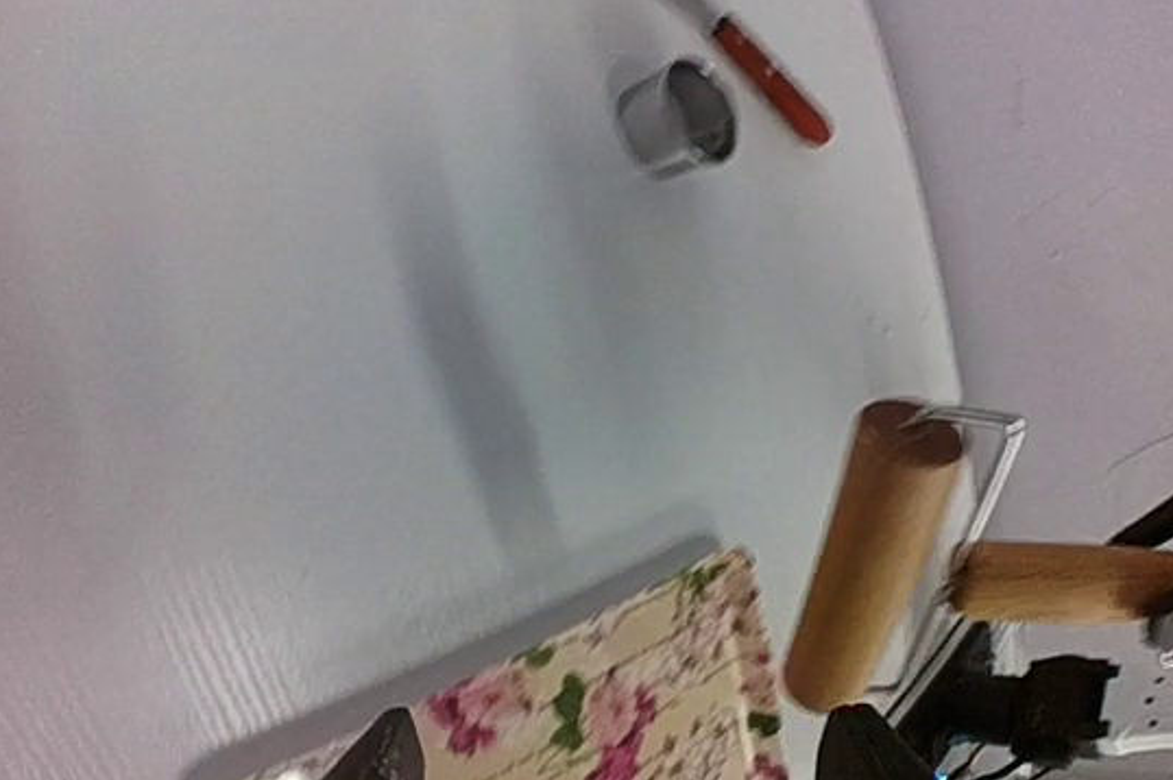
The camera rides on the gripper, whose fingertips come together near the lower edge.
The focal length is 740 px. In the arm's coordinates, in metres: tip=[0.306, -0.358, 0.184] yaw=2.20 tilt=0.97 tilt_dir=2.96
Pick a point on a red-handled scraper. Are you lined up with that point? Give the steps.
Red-handled scraper: at (709, 18)
Spot straight below the gripper: (239, 583)
Offset right in the image ~ 0.252 m
Offset up in the image ~ 0.331 m
Image right, in the arm's axes = (cos(yaw), sin(yaw)) = (cos(2.20), sin(2.20)) = (-0.589, 0.808)
Image up, in the arm's axes = (-sin(yaw), cos(yaw)) = (-0.808, -0.589)
Move = offset right * image right + offset up * image up = 0.252 * (-0.589, 0.808) + 0.331 * (-0.808, -0.589) = (-0.416, 0.009) m
New position = tip + move = (0.306, -0.358) + (-0.416, 0.009) = (-0.110, -0.349) m
Length of the move = sqrt((-0.416)**2 + 0.009**2) = 0.416 m
Lined up (within 0.02 m)? 0.416 >= 0.02, so no
